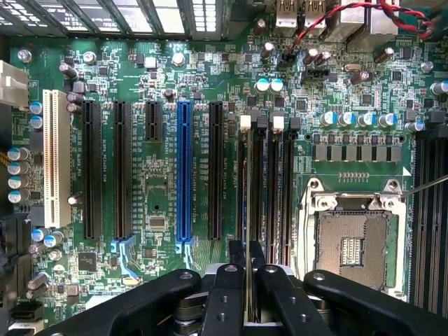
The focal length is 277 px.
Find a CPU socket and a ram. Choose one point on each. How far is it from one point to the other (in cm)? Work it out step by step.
CPU socket: at (351, 246), depth: about 19.1 cm
Ram: at (247, 209), depth: about 18.4 cm
Gap in the image plane: about 7.7 cm
Depth gap = 19.1 - 18.4 = 0.7 cm
Total distance = sqrt(gap in the image plane^2 + depth gap^2) = sqrt(7.7^2 + 0.7^2) = 7.7 cm
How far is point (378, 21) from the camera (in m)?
0.158
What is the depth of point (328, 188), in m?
0.190
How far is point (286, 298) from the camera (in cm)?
8.3
